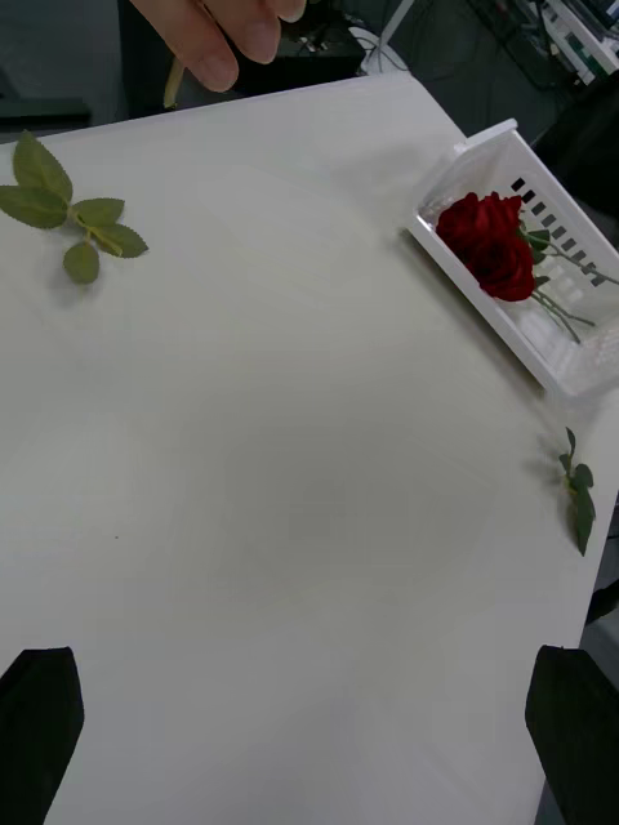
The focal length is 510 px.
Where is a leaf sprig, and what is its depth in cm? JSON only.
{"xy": [579, 482], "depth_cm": 65.1}
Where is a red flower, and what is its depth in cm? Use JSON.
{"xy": [489, 239], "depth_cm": 66.7}
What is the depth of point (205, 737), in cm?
32.2
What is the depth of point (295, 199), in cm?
59.9
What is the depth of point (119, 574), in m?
0.335
